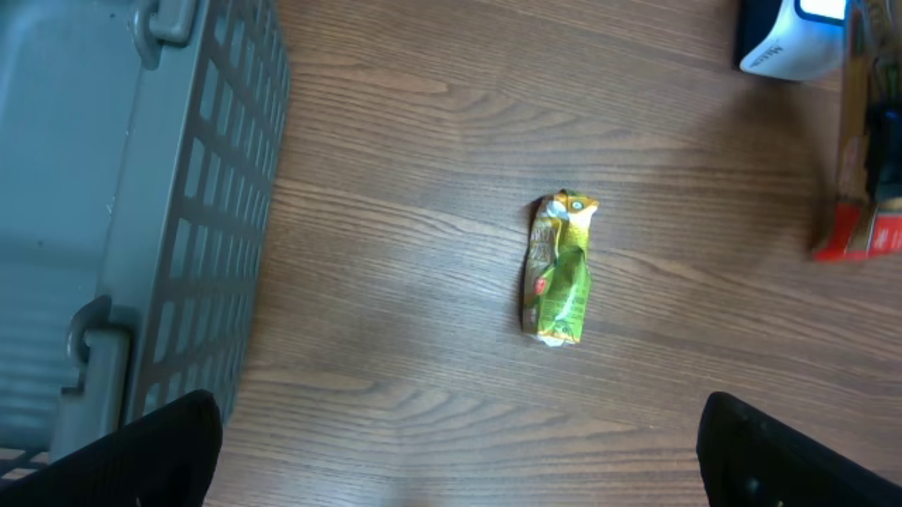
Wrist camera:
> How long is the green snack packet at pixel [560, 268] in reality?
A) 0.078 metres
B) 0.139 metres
B
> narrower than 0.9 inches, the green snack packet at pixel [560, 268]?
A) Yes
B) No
B
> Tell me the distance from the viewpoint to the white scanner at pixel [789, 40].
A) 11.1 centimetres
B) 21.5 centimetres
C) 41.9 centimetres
C
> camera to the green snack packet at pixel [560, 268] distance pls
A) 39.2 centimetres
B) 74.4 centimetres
A
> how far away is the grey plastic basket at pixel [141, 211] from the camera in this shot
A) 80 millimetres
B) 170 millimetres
B
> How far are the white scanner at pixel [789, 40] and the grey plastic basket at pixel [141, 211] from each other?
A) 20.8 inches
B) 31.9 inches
A
